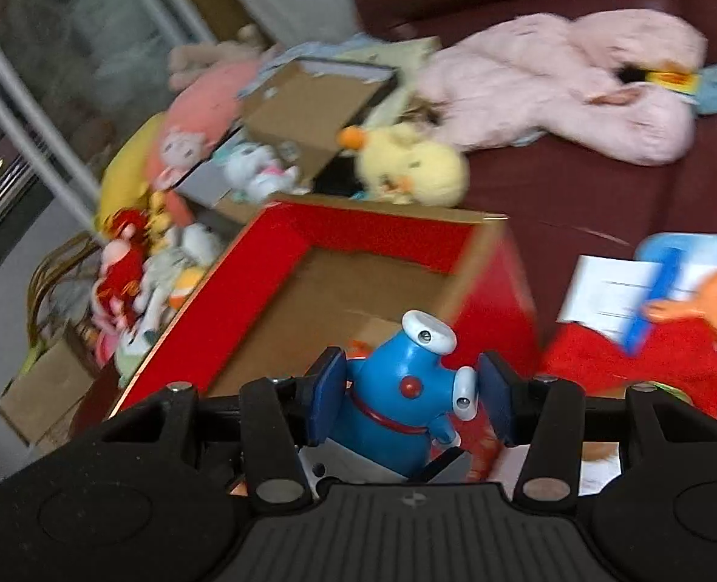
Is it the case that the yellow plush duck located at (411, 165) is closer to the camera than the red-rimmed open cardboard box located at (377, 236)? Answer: No
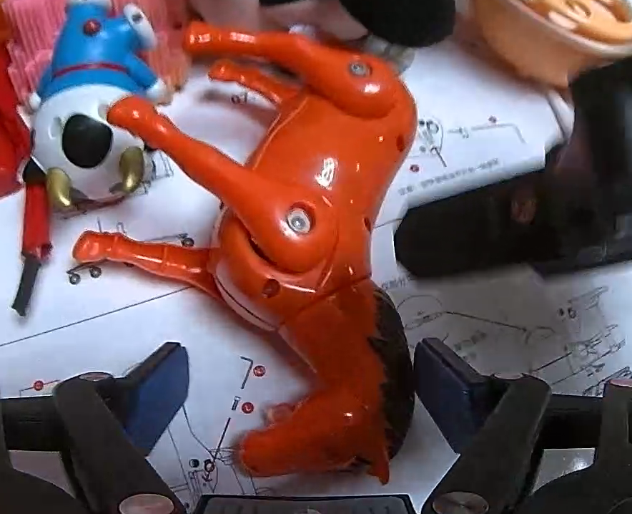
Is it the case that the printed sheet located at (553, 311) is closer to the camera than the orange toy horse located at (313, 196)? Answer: No
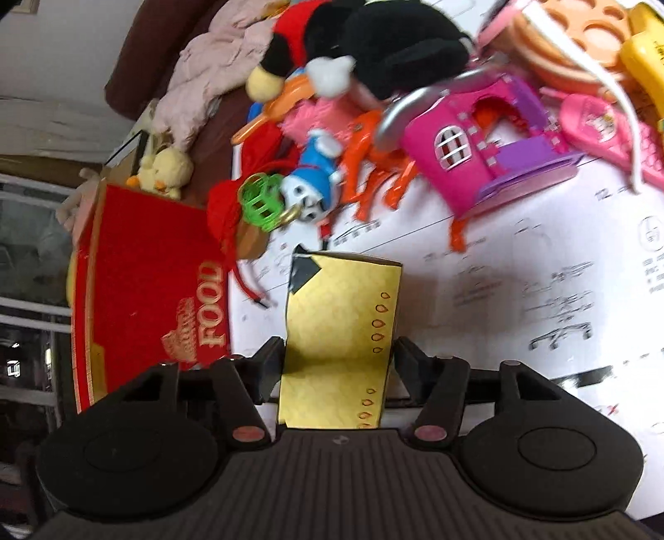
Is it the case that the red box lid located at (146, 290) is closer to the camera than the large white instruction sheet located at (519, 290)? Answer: No
